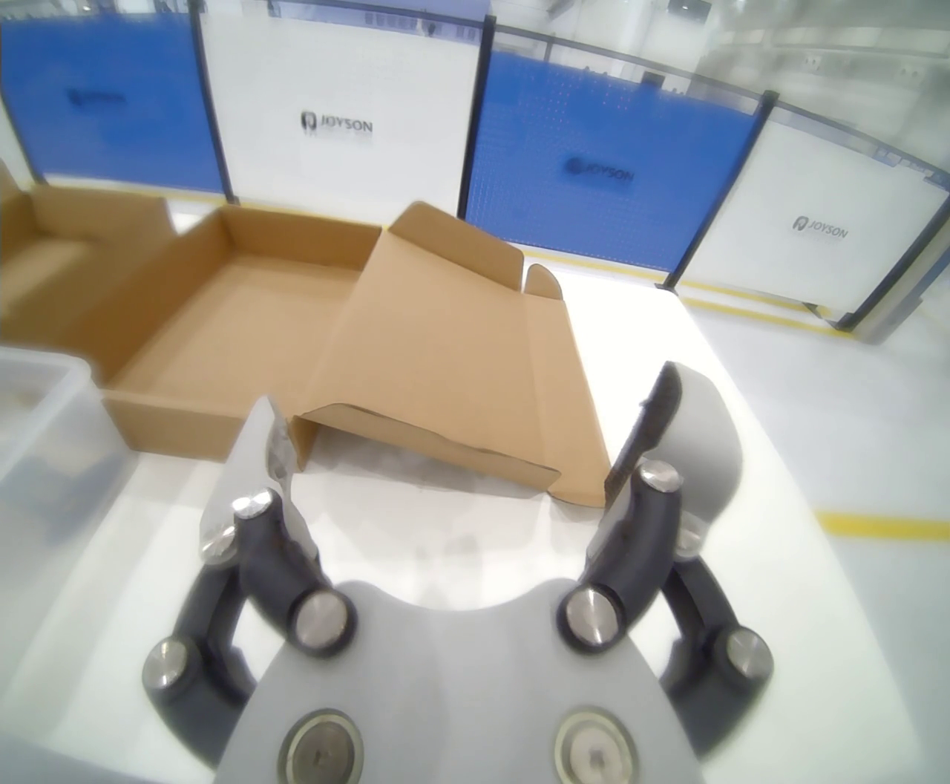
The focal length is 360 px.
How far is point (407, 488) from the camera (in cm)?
28.9
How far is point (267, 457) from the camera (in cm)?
9.5
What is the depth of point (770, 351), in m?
2.15
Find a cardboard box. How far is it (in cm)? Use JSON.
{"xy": [410, 335], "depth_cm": 34.1}
